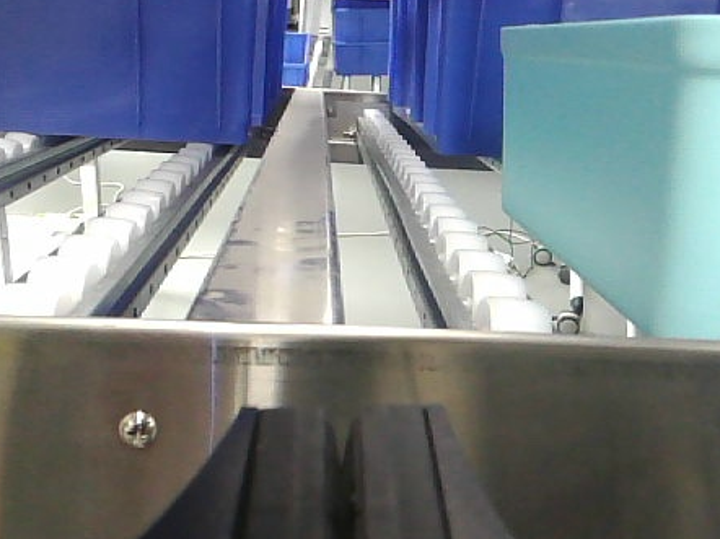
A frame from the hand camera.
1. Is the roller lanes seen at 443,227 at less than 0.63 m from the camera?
Yes.
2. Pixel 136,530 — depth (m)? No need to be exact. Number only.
0.21
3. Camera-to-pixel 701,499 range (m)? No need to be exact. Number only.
0.22
